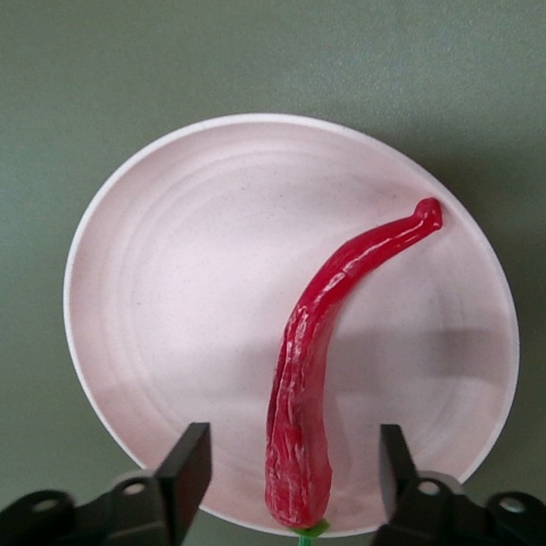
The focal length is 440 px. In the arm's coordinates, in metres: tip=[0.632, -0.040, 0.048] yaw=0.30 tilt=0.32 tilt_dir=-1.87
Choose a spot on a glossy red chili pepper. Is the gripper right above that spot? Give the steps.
Glossy red chili pepper: at (319, 354)
Spot straight below the gripper: (310, 398)
Error right in the picture ≈ 0.002 m
Error up in the picture ≈ 0.018 m
Picture right, in the arm's axes = (cos(yaw), sin(yaw)) = (cos(0.30), sin(0.30)) = (0.955, 0.296)
Picture up, in the arm's axes = (-sin(yaw), cos(yaw)) = (-0.296, 0.955)
Move = error right * picture right + error up * picture up = 0.002 * (0.955, 0.296) + 0.018 * (-0.296, 0.955) = (-0.003, 0.018) m
New position = tip + move = (0.632, -0.040) + (-0.003, 0.018) = (0.629, -0.022) m
Distance to move = sqrt((-0.003)^2 + 0.018^2) = 0.018 m
Lined up (within 0.02 m)? 0.018 < 0.02, so yes
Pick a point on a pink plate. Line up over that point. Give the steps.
Pink plate: at (160, 286)
Spot straight below the gripper: (310, 398)
Error right in the picture ≈ -0.071 m
Error up in the picture ≈ 0.044 m
Picture right, in the arm's axes = (cos(yaw), sin(yaw)) = (cos(0.30), sin(0.30)) = (0.955, 0.296)
Picture up, in the arm's axes = (-sin(yaw), cos(yaw)) = (-0.296, 0.955)
Move = error right * picture right + error up * picture up = -0.071 * (0.955, 0.296) + 0.044 * (-0.296, 0.955) = (-0.081, 0.021) m
New position = tip + move = (0.632, -0.040) + (-0.081, 0.021) = (0.551, -0.019) m
Distance to move = sqrt((-0.081)^2 + 0.021^2) = 0.084 m
Already lined up (within 0.02 m)? 0.084 >= 0.02, so no
